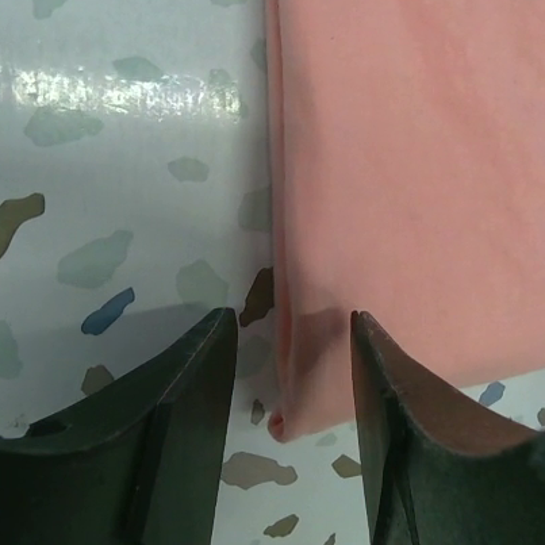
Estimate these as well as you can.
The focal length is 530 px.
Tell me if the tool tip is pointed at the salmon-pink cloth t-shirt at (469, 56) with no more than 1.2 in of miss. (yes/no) No
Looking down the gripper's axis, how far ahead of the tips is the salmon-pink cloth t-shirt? Approx. 3.2 in.
